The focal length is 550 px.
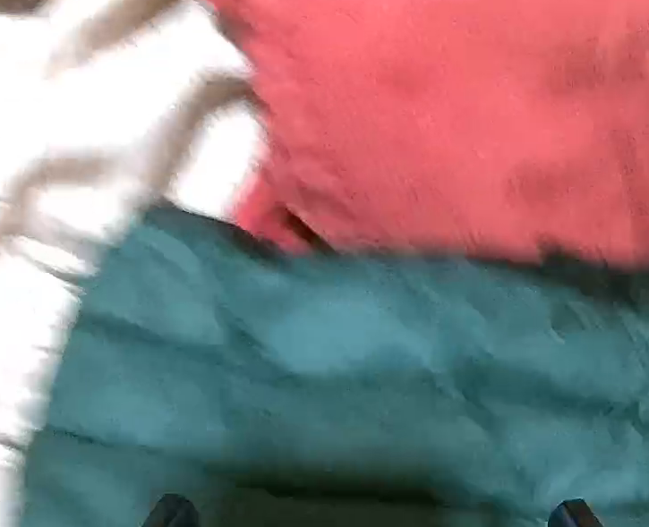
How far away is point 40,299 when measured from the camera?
0.257 meters

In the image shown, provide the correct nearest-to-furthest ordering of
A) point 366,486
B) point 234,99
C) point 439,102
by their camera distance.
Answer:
point 366,486, point 439,102, point 234,99

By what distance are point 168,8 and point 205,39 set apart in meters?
0.029

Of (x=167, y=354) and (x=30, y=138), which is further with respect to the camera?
(x=30, y=138)

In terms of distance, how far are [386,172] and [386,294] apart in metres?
0.055

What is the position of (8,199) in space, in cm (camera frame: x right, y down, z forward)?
(-16.9, -4.2, 26.3)

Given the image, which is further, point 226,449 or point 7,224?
point 7,224

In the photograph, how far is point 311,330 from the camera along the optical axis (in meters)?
0.187

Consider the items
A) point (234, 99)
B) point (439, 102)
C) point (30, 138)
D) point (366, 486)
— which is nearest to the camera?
point (366, 486)

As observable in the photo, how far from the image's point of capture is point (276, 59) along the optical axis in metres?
0.214

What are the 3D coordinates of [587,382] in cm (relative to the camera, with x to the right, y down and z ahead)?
(9.8, 4.2, 18.6)

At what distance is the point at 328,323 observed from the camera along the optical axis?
0.188 metres

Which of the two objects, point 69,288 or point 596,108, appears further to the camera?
point 69,288

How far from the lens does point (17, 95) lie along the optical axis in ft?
0.813

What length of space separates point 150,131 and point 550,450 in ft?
0.750

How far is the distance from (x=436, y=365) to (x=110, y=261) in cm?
12.5

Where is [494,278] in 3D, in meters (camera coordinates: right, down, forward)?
(0.065, 0.005, 0.207)

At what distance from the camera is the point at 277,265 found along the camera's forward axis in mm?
195

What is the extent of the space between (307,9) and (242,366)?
0.459 feet

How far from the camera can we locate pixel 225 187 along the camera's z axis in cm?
29.7

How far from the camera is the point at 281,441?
6.80 inches

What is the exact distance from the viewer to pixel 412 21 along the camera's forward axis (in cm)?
20.5

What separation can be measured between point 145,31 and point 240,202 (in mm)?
114
